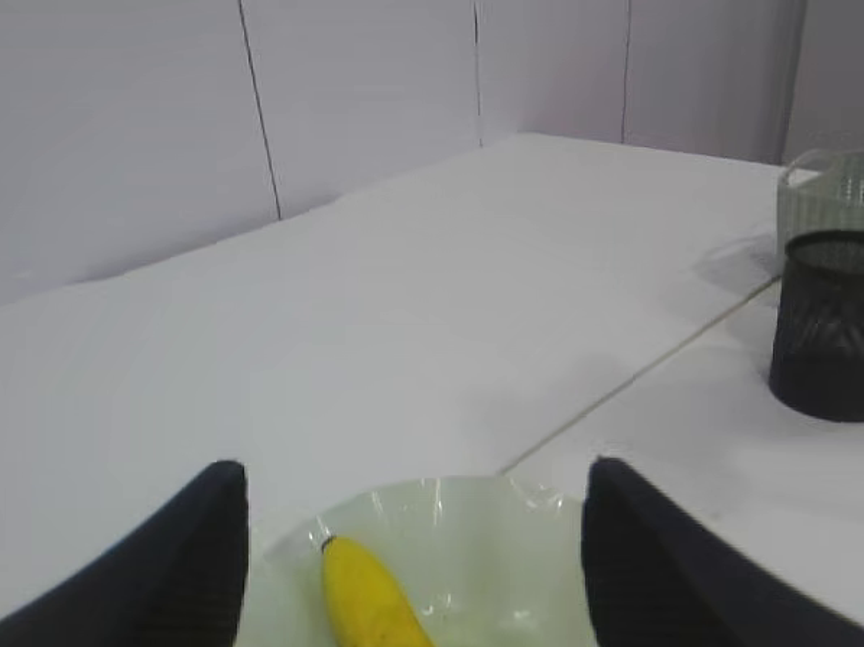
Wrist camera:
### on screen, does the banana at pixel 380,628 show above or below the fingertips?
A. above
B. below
B

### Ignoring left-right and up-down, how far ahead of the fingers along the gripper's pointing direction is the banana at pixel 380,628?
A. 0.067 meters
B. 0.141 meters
B

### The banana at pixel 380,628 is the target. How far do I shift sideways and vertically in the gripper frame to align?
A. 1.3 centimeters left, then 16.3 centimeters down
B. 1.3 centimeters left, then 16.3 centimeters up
A

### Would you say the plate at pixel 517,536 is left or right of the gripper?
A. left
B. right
B

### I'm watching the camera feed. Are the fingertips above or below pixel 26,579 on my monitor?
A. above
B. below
A

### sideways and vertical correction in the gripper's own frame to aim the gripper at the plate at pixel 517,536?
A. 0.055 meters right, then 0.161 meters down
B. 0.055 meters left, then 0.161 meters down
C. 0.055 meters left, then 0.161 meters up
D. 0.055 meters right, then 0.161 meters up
A

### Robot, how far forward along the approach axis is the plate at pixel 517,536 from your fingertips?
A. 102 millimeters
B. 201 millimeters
B

